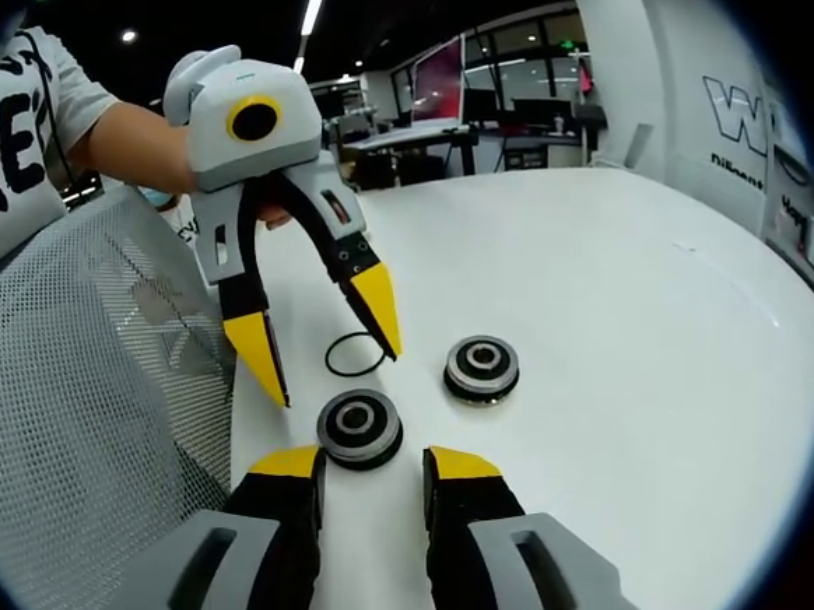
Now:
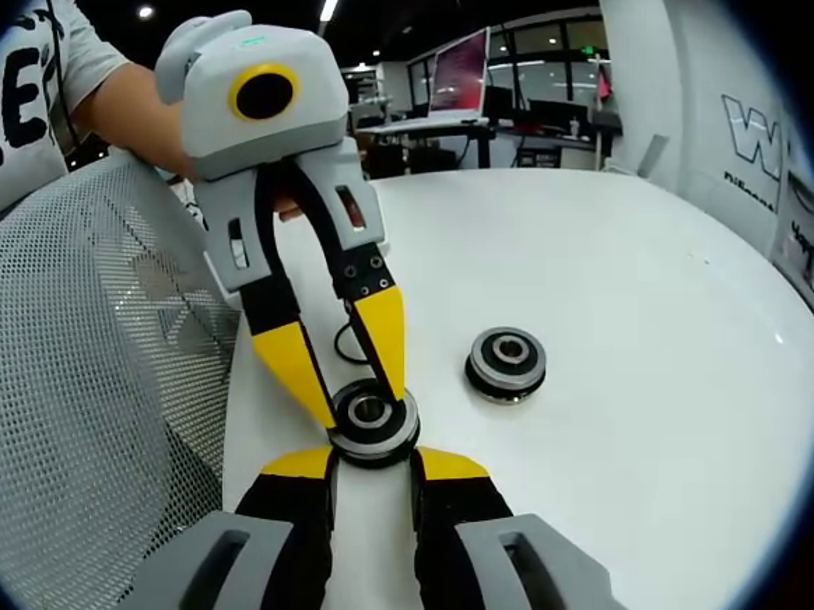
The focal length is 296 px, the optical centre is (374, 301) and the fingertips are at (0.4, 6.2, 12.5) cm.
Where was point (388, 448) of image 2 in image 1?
[375, 451]
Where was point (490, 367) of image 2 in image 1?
[464, 374]
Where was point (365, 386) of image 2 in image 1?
[351, 397]
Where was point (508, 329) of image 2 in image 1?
[481, 337]
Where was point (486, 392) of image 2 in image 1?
[463, 397]
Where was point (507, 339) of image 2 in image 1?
[479, 347]
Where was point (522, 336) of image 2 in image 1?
[494, 343]
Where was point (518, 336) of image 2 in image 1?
[490, 343]
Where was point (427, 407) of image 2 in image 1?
[409, 413]
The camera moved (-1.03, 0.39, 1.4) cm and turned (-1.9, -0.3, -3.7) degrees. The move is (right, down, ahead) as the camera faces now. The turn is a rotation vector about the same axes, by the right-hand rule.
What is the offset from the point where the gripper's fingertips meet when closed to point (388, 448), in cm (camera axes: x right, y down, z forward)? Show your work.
In image 1: (375, 451)
Lens distortion: too large to triangulate
Depth ≈ 10.9 cm
Right of the camera ≈ 0.6 cm
Down from the camera ≈ 5.9 cm
From the fingertips = (right, down, depth) - fingertips = (0.6, 5.9, 10.9) - (0.4, 6.2, 12.5) = (0.2, -0.3, -1.6) cm
Is that point where the fingertips would close? yes
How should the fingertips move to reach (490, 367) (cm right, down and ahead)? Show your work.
In image 1: (464, 374)
Lens distortion: too large to triangulate
Depth ≈ 13.4 cm
Right of the camera ≈ 5.6 cm
Down from the camera ≈ 3.2 cm
From the fingertips = (right, down, depth) - fingertips = (5.6, 3.2, 13.4) - (0.4, 6.2, 12.5) = (5.2, -3.0, 0.9) cm
Is that point where the fingertips would close? no
